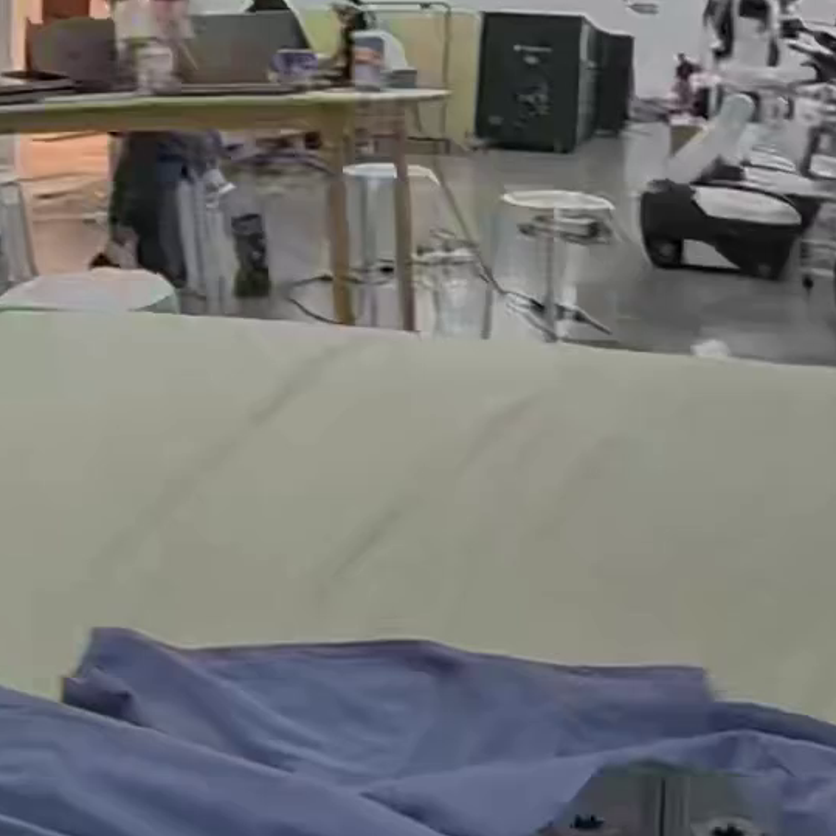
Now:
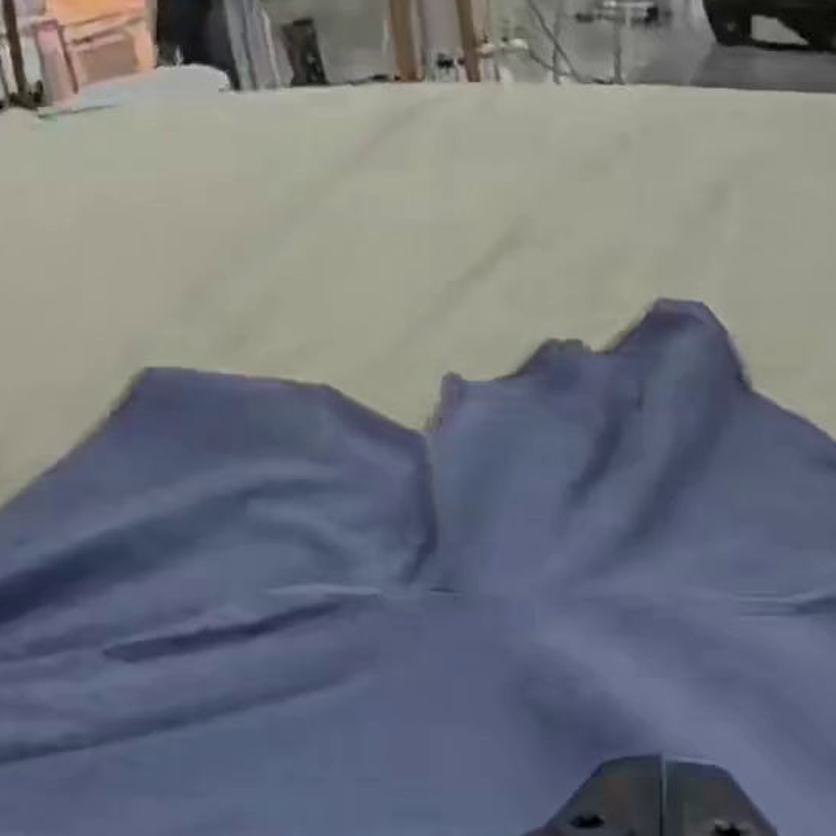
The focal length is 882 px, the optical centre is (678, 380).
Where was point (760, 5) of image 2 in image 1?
[693, 229]
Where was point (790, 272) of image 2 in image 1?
[644, 557]
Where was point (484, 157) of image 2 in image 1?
[390, 416]
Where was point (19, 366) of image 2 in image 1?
out of view
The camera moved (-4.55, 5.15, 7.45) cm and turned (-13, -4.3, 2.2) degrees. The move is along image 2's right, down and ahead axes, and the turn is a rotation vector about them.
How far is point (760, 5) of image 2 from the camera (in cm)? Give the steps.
In image 1: (693, 229)
Lens distortion: too large to triangulate
Depth by eye: about 331.7 cm
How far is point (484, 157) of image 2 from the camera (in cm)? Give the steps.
In image 1: (390, 416)
Lens distortion: too large to triangulate
Depth by eye: about 74.1 cm
